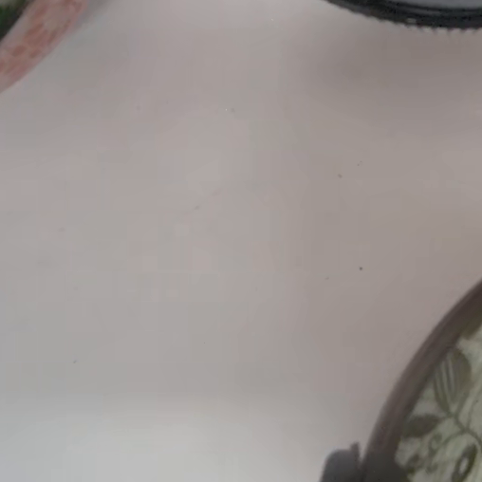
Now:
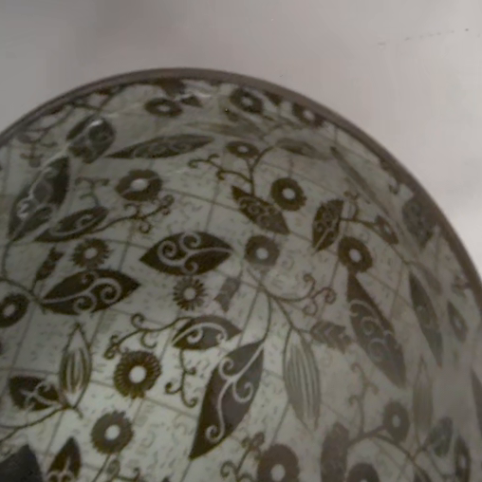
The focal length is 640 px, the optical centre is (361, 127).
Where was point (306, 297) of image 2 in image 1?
out of view
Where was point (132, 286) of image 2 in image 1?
out of view
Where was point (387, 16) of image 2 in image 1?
out of view
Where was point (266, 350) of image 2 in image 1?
out of view
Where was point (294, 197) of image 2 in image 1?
out of view
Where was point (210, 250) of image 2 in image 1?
out of view
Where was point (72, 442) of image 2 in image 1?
out of view
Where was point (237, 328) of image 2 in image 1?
out of view
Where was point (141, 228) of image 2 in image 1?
out of view
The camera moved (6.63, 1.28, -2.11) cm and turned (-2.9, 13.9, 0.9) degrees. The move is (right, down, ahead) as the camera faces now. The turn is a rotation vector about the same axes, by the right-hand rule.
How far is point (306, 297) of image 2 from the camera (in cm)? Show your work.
Same point in image 1: out of view, so can't triangulate
Depth by eye ≈ 15.4 cm
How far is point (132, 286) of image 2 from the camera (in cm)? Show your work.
Same point in image 1: out of view, so can't triangulate
Depth by eye ≈ 15.3 cm
